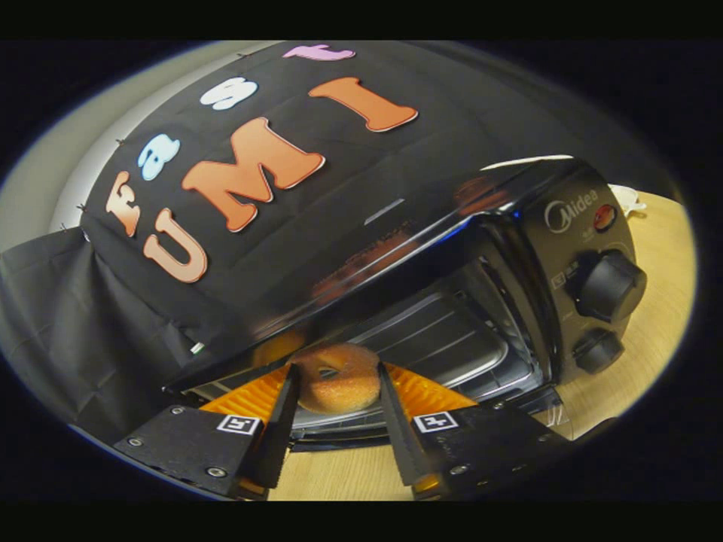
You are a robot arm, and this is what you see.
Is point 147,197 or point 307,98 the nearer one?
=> point 307,98
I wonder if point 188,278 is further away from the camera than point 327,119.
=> yes
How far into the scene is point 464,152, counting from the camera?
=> 55.4 cm
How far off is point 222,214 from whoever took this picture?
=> 62.3 cm
